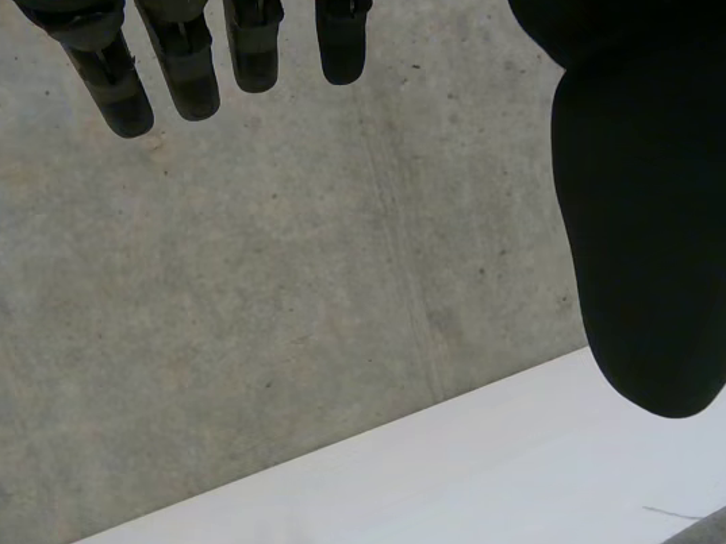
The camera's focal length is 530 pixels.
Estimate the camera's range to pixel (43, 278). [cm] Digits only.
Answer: 57.2
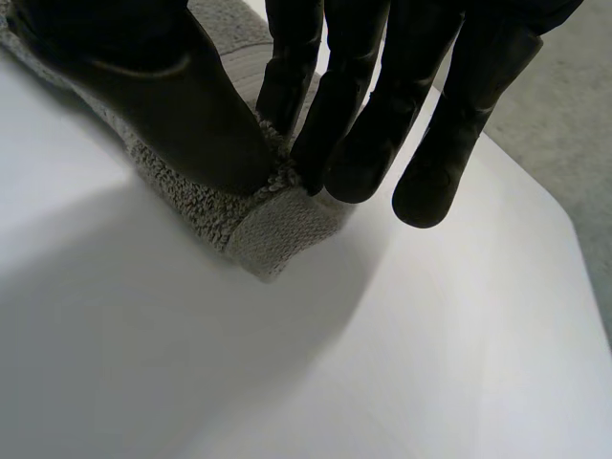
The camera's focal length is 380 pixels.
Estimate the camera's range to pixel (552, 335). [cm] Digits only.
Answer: 27.2
